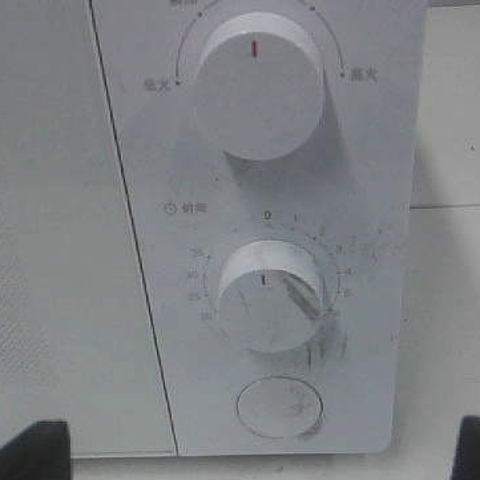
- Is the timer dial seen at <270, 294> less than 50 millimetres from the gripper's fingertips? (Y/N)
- N
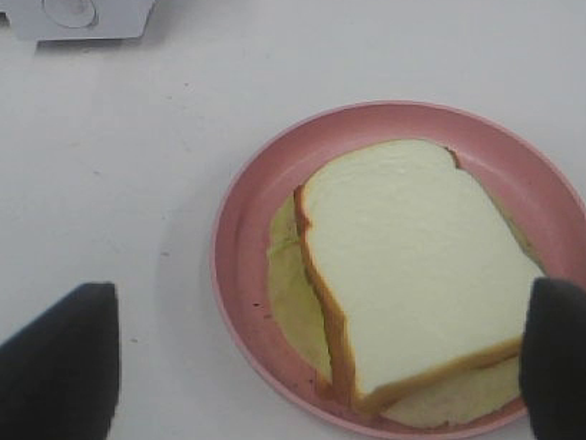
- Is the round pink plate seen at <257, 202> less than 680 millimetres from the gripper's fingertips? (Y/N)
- Y
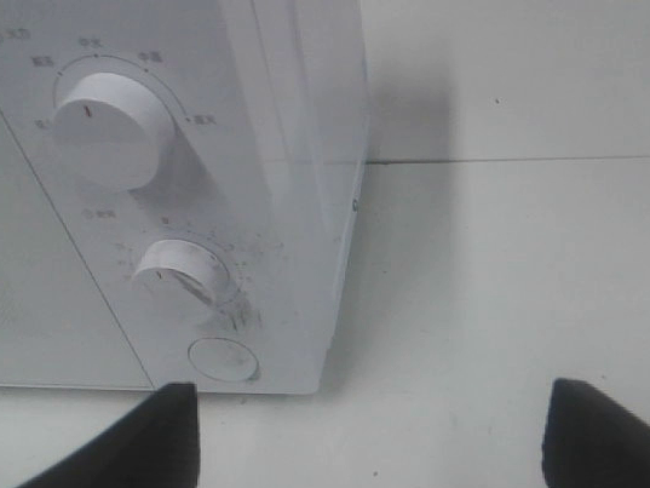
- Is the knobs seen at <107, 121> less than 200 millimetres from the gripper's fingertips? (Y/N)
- Y
